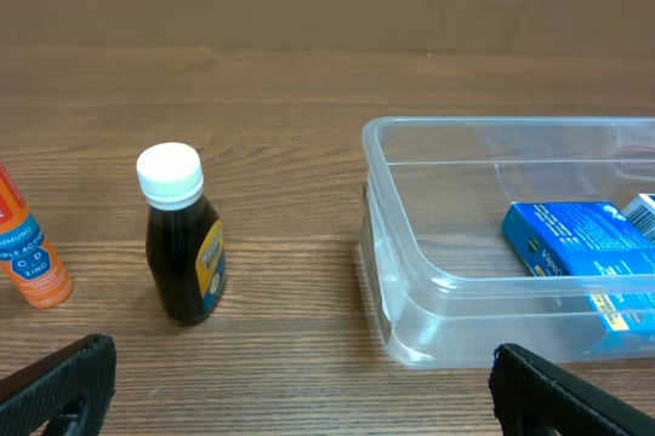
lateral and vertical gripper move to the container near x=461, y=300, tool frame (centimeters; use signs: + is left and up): (-7.3, -3.9)
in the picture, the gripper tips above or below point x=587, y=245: below
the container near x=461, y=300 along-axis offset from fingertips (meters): 0.073
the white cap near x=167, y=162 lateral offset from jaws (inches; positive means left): +2.4
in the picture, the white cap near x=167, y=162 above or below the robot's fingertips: above
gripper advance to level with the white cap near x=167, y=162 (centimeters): 10.6
